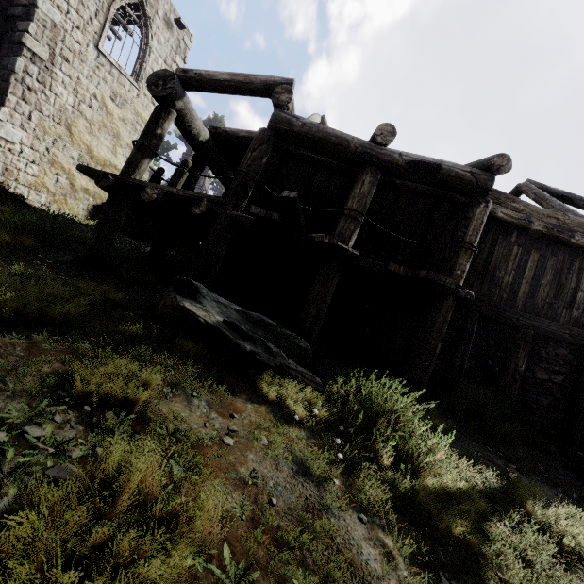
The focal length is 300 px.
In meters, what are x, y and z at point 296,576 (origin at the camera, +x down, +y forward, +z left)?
(1.73, 1.85, -0.03)

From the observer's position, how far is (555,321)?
8.04 m

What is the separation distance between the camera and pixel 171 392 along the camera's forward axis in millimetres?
3099

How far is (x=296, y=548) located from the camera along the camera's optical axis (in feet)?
6.74

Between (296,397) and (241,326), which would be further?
(241,326)

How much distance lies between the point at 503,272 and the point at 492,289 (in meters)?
0.56

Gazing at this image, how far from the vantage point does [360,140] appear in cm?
598

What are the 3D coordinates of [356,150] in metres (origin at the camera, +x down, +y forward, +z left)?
(-2.78, 5.92, -1.25)

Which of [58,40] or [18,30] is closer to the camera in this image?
[18,30]

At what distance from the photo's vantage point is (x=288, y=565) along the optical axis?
1.94 metres

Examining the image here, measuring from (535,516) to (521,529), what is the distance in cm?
49

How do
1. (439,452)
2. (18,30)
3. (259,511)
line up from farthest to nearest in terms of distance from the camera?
(18,30) > (439,452) > (259,511)

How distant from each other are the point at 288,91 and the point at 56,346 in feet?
19.4

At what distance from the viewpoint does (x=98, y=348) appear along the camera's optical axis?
3.18 meters

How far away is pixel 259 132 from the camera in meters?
6.05

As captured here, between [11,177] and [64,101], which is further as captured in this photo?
[64,101]

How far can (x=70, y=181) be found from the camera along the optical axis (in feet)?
37.4

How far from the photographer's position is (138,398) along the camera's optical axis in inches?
108

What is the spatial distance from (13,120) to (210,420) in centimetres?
1221

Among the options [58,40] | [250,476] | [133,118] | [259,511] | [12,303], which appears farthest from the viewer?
[133,118]

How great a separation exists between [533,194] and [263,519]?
14.5 metres

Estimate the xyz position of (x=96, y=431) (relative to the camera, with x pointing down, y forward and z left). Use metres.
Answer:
(1.06, 2.28, 1.48)

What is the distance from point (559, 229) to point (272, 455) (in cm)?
945
